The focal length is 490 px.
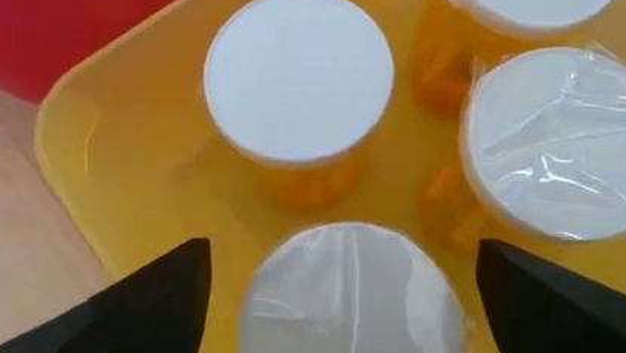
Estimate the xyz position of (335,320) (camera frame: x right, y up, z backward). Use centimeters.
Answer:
(0.5, -2.9, -9.8)

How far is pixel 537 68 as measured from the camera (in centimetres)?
11.5

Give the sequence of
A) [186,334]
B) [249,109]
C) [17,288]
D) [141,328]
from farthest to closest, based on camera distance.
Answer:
[17,288], [249,109], [186,334], [141,328]

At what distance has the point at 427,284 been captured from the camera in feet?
0.327

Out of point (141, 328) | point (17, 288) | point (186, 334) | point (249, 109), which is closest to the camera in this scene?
point (141, 328)

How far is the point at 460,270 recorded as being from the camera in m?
0.164

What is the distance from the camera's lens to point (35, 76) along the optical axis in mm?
163

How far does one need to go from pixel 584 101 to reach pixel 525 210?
0.030 m

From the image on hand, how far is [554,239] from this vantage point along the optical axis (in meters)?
0.105

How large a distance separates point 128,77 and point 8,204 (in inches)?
3.39

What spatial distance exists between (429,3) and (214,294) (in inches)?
4.53

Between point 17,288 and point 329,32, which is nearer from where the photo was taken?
point 329,32

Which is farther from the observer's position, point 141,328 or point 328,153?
point 328,153

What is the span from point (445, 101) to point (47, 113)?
0.414 feet

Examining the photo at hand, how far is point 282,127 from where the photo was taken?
4.38 inches

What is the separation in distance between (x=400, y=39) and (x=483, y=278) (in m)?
0.113

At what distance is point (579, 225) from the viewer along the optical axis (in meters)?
0.104

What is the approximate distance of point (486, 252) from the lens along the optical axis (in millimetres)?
104

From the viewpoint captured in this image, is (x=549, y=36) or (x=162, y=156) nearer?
(x=549, y=36)

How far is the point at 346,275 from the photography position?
0.331 feet

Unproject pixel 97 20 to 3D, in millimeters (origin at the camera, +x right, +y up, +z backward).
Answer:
(-74, 54, -165)

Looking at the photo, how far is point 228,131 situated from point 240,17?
31 millimetres

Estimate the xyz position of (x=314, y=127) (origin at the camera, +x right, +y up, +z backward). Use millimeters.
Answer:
(0, 11, -111)
